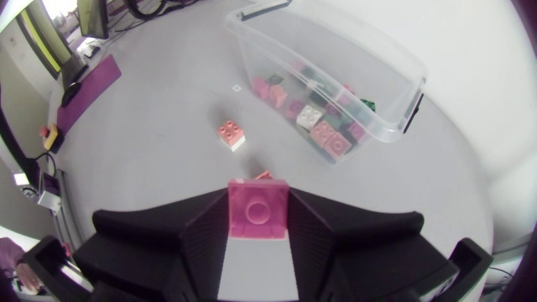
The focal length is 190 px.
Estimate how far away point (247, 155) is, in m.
0.33
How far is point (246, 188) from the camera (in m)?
0.10
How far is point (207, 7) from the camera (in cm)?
63.7
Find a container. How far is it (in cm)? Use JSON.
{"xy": [336, 42], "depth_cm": 30.1}
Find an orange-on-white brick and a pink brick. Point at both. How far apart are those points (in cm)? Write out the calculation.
Orange-on-white brick: at (231, 133), depth ≈ 30.6 cm
Pink brick: at (258, 209), depth ≈ 9.6 cm
Difference across the image ≈ 6.7 cm
Depth difference = 30.6 - 9.6 = 21.0 cm
Total distance = sqrt(difference across the image^2 + depth difference^2) = sqrt(6.7^2 + 21.0^2) = 22.0 cm
